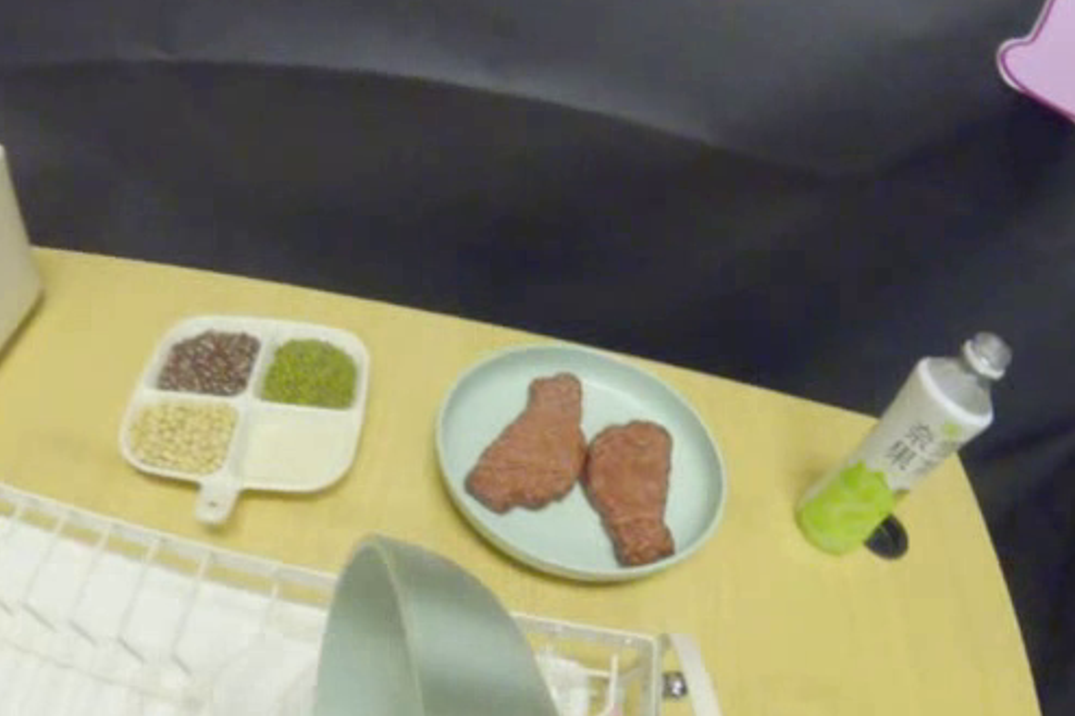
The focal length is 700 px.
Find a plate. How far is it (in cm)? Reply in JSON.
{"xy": [551, 536], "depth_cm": 45.0}
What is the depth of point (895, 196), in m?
0.55
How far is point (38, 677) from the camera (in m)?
0.29
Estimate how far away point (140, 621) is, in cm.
33.0
